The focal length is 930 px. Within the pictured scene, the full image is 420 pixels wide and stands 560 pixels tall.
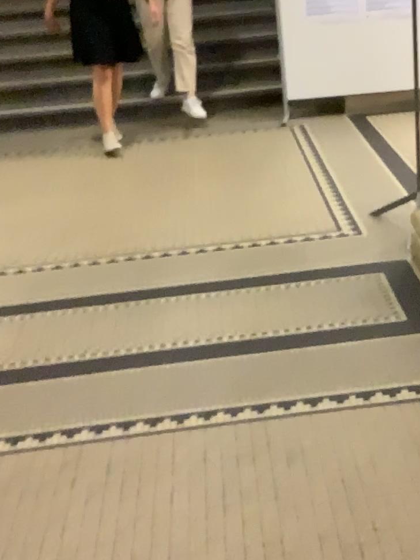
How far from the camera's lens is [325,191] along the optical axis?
4738 millimetres

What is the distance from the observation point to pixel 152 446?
267cm

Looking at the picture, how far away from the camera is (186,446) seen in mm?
2654

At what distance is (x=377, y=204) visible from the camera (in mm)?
4491

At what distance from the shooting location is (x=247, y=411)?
281cm

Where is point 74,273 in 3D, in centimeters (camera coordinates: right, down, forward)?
(-58, -3, 404)

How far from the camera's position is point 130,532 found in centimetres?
231

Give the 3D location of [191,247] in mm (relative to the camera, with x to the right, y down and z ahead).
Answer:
(-82, -146, 4188)

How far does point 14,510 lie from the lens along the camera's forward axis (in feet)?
8.07

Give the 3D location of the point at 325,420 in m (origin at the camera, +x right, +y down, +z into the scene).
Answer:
(0.34, 0.41, 2.70)

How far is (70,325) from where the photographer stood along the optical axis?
354 centimetres

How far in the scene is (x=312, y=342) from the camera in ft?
10.5
